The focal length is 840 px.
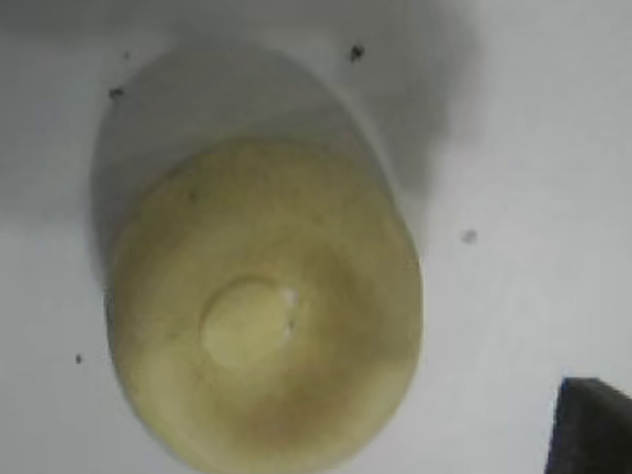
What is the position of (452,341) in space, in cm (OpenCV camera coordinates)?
(2.6, 2.0, 16.6)

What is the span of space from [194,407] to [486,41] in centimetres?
8.1

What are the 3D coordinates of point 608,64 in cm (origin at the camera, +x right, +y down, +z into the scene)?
(5.1, -3.0, 15.2)

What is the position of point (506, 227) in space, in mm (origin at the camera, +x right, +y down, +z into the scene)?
(35, -2, 160)

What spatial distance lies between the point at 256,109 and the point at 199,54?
0.014m

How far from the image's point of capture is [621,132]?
0.157 metres

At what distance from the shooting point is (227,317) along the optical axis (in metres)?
0.129

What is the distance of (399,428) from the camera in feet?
0.560

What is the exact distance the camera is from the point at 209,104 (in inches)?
5.72

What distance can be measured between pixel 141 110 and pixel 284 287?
0.043m

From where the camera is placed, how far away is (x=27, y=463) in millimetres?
166

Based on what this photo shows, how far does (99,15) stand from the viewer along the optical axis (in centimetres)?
14.0

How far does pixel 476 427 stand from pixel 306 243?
66 millimetres

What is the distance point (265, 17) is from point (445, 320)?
0.219ft

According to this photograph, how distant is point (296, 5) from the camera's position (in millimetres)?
142

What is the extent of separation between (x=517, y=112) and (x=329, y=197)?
0.045 meters

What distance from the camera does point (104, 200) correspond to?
14.8cm

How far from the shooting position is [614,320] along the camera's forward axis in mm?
167
